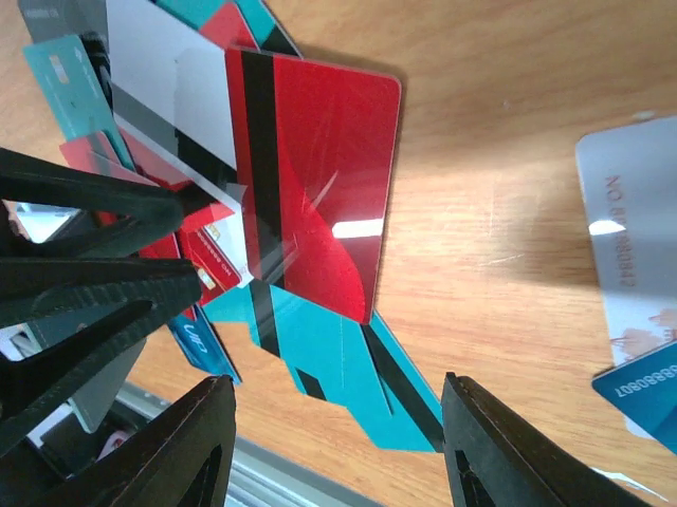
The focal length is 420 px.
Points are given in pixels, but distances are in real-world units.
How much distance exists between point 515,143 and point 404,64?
0.03 m

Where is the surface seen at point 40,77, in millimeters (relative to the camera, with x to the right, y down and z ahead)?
(-133, -78, 185)

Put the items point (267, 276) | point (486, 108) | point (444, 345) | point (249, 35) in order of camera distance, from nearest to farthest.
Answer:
point (486, 108) → point (249, 35) → point (444, 345) → point (267, 276)

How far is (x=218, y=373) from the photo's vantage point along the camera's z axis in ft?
0.83

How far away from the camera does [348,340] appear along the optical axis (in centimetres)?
16.3

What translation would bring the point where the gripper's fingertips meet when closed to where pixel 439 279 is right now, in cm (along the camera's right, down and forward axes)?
(3.0, -2.5, 2.8)

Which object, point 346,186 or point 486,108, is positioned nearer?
point 486,108

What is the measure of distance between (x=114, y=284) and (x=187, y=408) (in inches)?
2.12

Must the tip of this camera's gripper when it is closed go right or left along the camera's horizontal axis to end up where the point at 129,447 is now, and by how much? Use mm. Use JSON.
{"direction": "left", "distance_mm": 32}

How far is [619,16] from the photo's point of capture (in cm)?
7.2

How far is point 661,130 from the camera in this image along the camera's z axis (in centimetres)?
7.7

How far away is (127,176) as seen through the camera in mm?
182

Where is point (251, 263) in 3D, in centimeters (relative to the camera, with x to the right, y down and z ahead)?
(-3.4, 0.5, 16.9)

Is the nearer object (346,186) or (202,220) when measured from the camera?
(346,186)

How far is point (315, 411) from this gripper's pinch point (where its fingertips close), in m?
0.13

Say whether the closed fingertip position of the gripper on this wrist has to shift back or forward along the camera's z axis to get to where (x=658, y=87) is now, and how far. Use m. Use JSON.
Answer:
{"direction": "back", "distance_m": 0.022}

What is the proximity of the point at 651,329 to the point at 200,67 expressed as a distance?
14.1cm

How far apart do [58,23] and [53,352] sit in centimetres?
12.7

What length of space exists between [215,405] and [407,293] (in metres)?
0.07

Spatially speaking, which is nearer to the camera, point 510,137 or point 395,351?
point 510,137

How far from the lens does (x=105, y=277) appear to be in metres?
0.11

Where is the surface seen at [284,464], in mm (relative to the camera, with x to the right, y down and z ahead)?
(-36, 149, 288)

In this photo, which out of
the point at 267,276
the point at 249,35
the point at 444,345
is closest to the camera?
the point at 249,35

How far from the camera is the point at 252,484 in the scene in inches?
13.10

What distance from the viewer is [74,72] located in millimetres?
167

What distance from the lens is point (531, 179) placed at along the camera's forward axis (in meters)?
0.09

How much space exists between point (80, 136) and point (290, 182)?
0.12 metres
